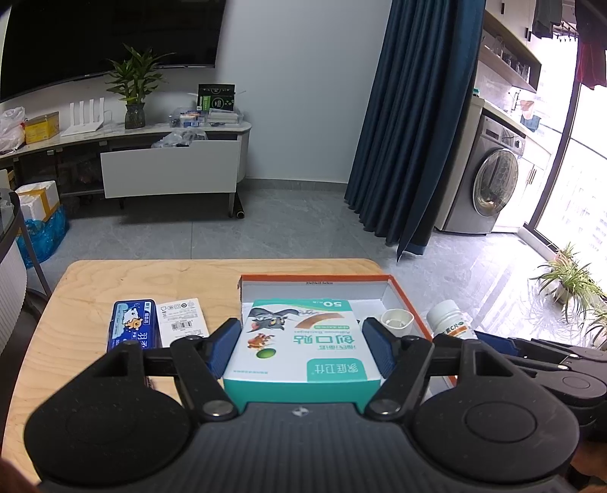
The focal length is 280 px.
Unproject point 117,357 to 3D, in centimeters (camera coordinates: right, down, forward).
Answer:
(-6.0, 3.2, 7.4)

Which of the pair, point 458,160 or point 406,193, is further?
point 458,160

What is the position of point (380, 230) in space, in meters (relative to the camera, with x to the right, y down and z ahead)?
(0.411, -0.156, 1.444)

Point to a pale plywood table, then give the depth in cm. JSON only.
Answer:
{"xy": [114, 281], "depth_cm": 37.7}

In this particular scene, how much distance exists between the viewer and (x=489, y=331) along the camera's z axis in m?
0.995

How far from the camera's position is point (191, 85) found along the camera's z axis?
3.985 feet

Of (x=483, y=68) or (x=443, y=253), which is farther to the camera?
(x=483, y=68)

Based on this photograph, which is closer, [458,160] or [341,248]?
[341,248]

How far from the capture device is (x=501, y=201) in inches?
63.26

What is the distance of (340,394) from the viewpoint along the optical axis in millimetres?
94

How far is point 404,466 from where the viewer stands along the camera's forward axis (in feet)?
0.133

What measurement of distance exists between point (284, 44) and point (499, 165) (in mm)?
1499

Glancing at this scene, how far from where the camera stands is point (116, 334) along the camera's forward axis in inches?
10.53

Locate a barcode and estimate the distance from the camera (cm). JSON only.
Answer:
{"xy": [182, 326], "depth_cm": 30.9}

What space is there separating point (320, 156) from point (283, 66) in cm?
62.3

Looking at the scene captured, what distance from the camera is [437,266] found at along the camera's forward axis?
135.1 cm

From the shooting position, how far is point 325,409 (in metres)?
0.059

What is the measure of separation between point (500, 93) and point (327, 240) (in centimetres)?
225.7

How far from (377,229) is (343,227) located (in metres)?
0.180
